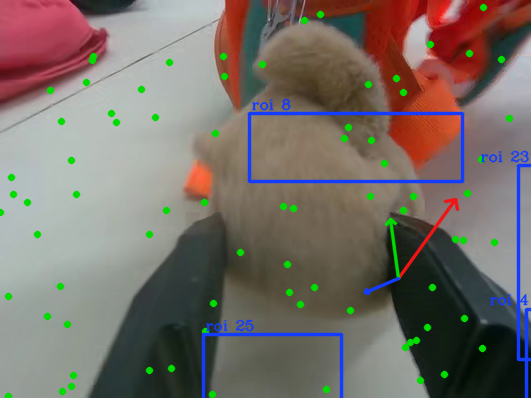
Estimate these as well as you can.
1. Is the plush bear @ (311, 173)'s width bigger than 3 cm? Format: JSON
{"result": true}
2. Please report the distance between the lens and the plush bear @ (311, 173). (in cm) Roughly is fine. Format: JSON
{"result_cm": 8}
